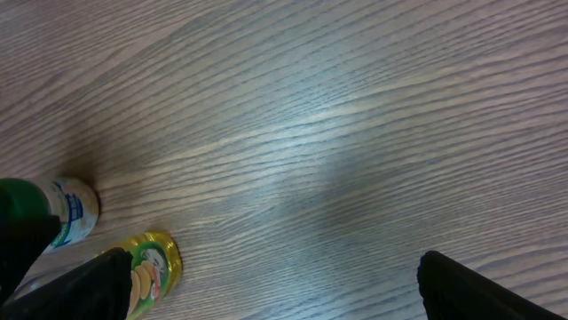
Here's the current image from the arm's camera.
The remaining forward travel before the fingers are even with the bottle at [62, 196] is 136 mm.
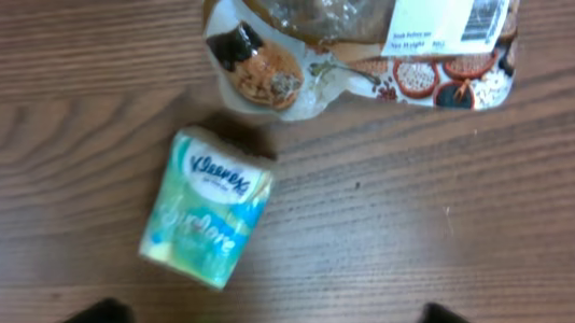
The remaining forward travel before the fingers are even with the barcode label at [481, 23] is 81 mm.
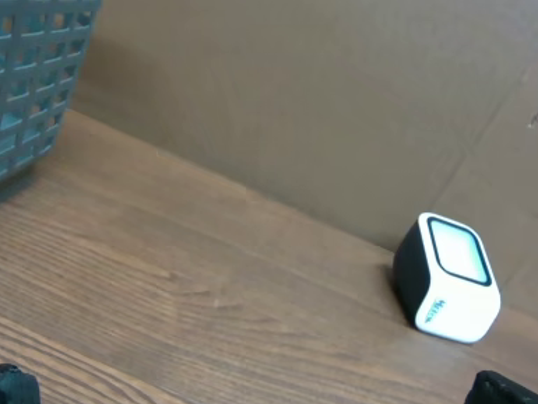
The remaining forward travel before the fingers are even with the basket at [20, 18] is 224 mm.
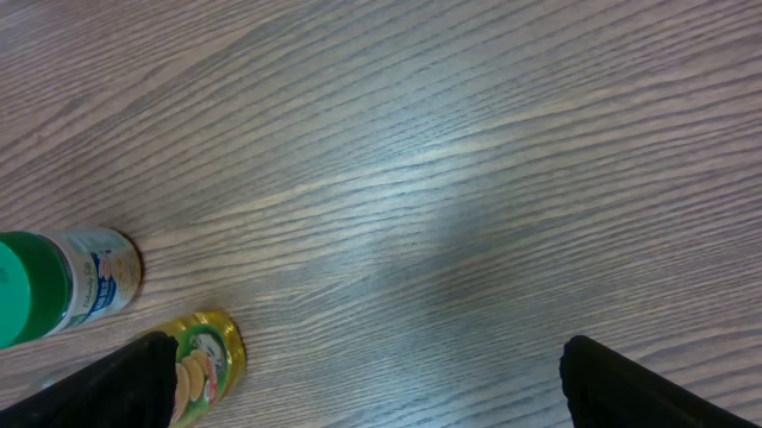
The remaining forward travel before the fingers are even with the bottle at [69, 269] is 121 mm.
